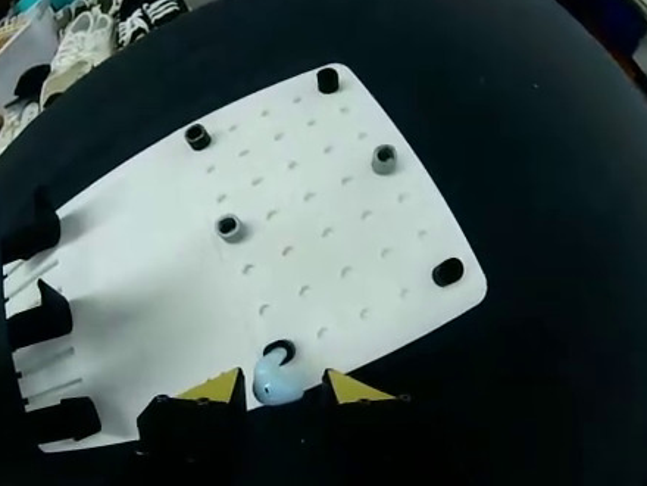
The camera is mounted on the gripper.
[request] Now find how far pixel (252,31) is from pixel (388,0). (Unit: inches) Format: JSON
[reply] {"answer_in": 4.9}
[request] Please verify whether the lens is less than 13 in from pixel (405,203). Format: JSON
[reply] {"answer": true}
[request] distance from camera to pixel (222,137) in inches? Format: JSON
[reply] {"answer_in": 6.3}
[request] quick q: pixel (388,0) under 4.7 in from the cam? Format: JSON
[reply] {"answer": false}
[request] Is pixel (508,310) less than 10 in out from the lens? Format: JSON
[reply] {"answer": true}
